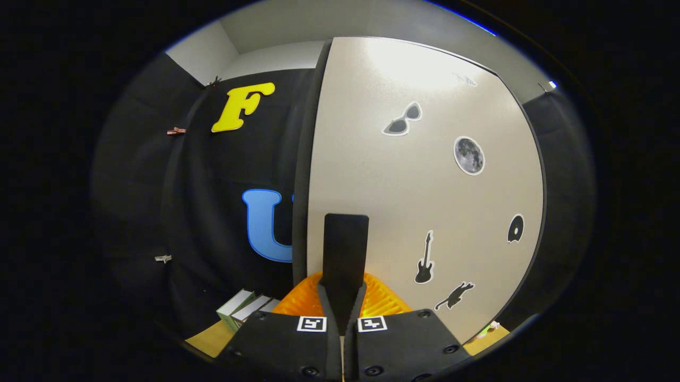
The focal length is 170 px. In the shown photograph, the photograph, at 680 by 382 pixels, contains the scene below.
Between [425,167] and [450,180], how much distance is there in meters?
0.03

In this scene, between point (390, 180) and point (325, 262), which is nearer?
point (325, 262)

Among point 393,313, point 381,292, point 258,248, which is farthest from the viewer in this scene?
point 258,248

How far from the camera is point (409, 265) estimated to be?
0.14 metres

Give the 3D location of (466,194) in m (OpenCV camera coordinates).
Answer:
(0.128, -0.001, 0.141)

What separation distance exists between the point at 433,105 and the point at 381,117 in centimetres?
7.0

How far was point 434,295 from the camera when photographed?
139 mm

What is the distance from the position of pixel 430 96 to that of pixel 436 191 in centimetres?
12.9

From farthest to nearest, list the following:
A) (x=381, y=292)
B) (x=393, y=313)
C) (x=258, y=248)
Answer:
(x=258, y=248)
(x=381, y=292)
(x=393, y=313)

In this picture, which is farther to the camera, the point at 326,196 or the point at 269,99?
the point at 269,99

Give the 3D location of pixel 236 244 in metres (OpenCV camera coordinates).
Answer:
(-0.388, 0.206, 0.514)

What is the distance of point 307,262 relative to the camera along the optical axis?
0.15 m

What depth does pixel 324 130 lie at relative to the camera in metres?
0.16

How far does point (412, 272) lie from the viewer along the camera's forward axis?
0.467 feet

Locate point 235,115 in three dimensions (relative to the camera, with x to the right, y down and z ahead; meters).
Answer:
(-0.463, -0.396, 0.559)

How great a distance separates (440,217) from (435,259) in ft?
0.16

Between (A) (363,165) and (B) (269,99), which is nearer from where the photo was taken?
(A) (363,165)

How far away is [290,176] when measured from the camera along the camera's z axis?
0.55 meters

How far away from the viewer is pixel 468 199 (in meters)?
0.14

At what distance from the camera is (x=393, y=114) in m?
0.15

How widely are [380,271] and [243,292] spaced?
1.123ft

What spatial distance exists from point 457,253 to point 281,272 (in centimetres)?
56.1

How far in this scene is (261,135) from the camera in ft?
1.84
